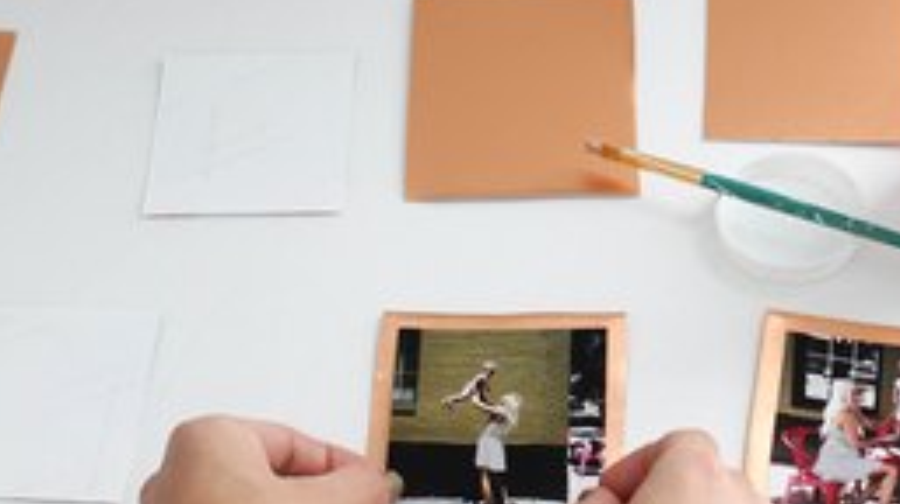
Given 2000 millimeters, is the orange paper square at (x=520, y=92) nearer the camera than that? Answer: Yep
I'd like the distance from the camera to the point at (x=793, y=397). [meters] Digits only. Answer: 0.96
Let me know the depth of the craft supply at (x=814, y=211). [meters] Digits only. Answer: 0.99
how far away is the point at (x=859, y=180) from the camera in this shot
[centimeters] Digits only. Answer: 102
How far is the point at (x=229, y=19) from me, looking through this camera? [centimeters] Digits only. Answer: 107
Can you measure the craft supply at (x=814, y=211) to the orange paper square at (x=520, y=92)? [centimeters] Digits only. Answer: 14
